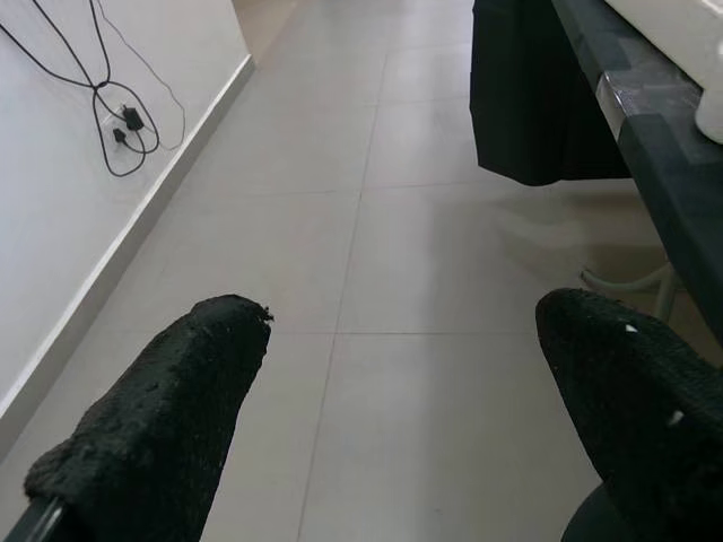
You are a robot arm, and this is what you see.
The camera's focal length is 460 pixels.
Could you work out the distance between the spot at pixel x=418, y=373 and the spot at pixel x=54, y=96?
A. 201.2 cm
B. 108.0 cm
B
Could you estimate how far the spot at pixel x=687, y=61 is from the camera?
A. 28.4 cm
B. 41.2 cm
A
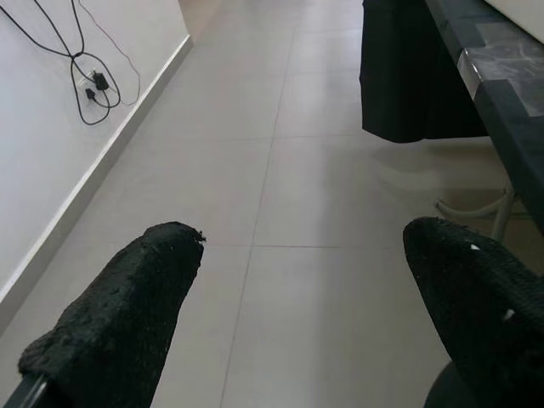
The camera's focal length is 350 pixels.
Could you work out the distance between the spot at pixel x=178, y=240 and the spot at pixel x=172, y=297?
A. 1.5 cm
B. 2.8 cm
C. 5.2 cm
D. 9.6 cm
A
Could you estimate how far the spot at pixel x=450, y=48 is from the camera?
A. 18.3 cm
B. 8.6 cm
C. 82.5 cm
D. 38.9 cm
D
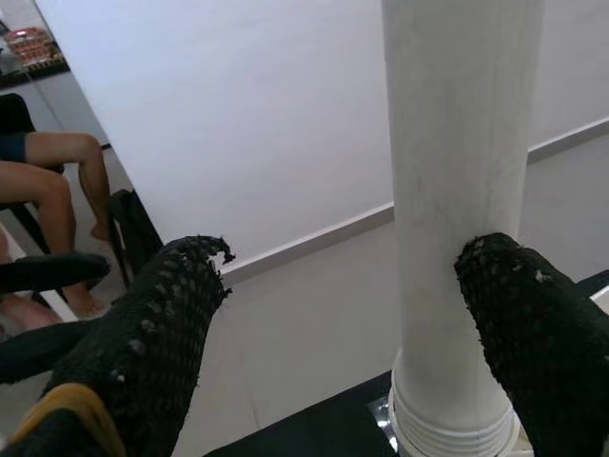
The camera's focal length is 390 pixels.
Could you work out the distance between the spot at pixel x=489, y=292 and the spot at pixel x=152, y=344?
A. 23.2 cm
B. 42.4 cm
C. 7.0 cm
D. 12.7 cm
C
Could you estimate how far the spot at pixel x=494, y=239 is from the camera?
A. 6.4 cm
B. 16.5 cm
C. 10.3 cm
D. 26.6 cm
C
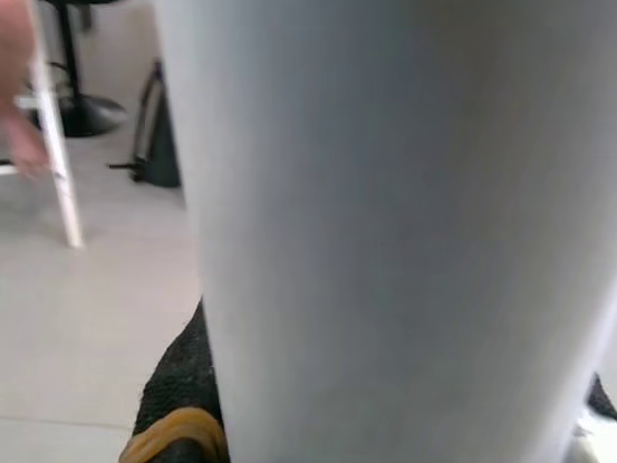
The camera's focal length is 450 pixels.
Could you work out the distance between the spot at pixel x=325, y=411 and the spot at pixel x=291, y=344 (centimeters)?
1.7 cm
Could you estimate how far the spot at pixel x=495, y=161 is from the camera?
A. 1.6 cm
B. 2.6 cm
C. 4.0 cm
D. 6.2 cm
D
